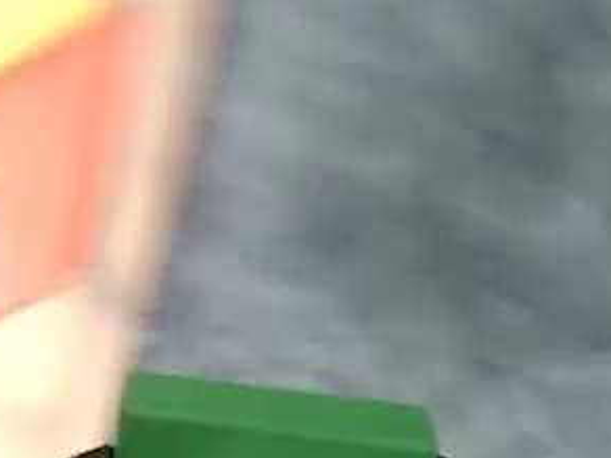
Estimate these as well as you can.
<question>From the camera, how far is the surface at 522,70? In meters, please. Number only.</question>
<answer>0.166</answer>
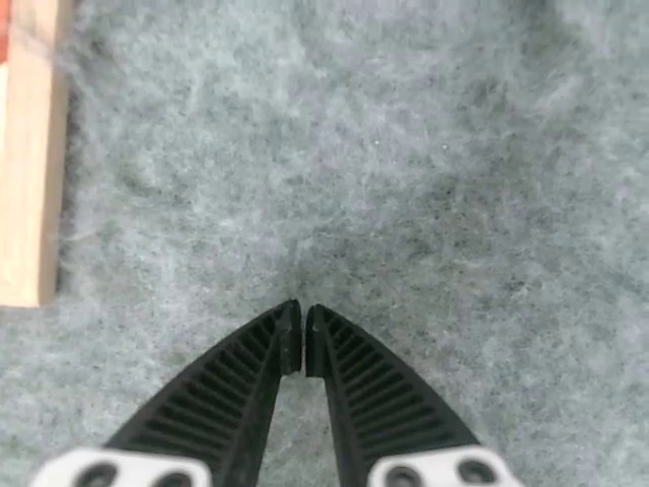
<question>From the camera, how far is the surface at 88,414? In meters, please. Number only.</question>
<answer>0.124</answer>
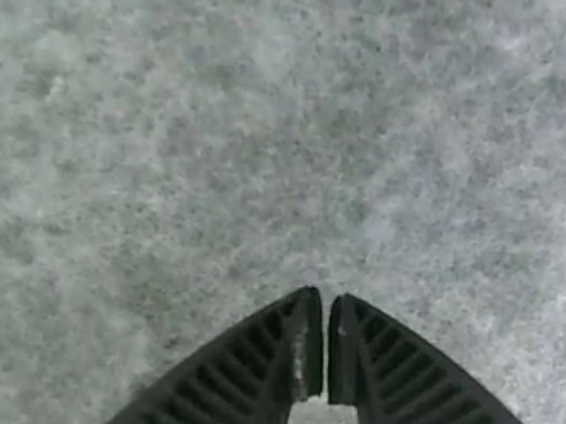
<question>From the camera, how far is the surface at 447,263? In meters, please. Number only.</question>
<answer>0.132</answer>
